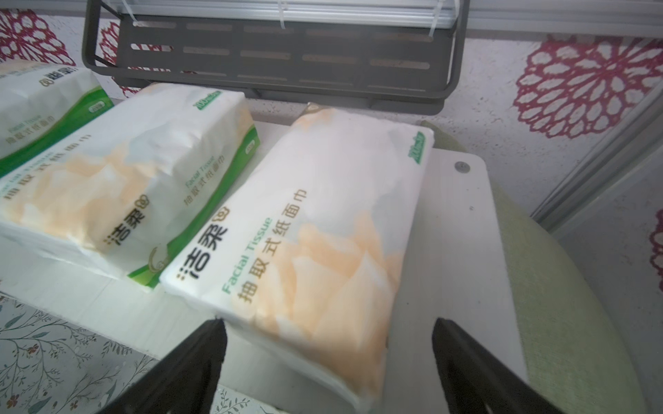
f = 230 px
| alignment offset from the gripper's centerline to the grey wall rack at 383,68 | Right: 6.7 cm / up: 10.0 cm |
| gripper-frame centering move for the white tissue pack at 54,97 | Left: 24.0 cm / up: 7.5 cm |
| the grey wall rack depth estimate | 29.5 cm |
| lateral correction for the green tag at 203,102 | Left: 9.0 cm |
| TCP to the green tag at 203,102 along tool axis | 11.3 cm |
